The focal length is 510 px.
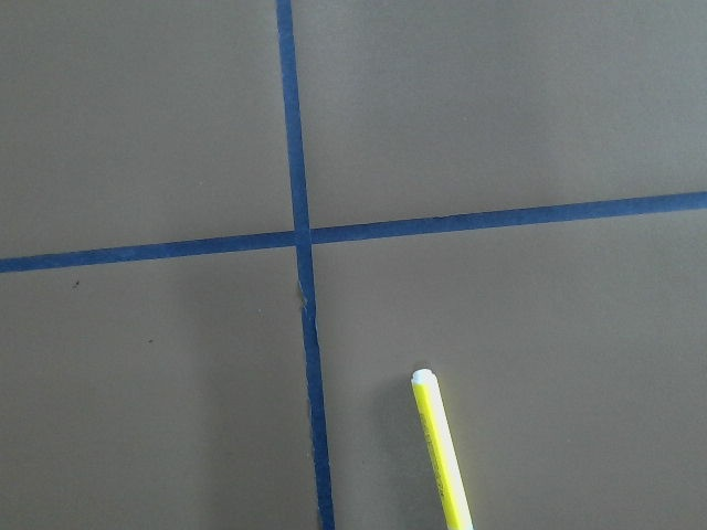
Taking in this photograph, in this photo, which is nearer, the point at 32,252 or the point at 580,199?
the point at 580,199

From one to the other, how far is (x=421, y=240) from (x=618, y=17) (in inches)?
7.10

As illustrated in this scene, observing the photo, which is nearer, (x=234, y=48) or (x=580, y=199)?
(x=580, y=199)

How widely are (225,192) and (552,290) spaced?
0.22 m

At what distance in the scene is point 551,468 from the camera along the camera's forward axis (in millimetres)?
317

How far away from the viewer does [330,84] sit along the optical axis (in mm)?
328

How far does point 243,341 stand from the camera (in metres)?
0.34

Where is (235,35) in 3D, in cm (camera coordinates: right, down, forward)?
(-7.8, -14.9, 33.4)

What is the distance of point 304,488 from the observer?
1.095ft

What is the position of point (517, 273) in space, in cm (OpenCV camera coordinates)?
(10.1, 0.6, 31.8)

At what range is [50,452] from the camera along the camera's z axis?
1.153 feet

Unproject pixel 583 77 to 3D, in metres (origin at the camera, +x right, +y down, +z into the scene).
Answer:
(0.140, -0.114, 0.313)

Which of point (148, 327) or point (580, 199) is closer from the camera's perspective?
point (580, 199)

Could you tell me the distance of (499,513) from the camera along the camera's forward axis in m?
0.32

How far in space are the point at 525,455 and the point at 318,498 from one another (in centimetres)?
13.5

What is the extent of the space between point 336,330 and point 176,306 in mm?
109

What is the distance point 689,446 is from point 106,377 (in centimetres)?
37.5

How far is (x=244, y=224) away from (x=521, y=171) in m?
0.18

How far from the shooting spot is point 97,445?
1.141 feet

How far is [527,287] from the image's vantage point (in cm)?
31.7

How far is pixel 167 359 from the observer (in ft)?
1.12
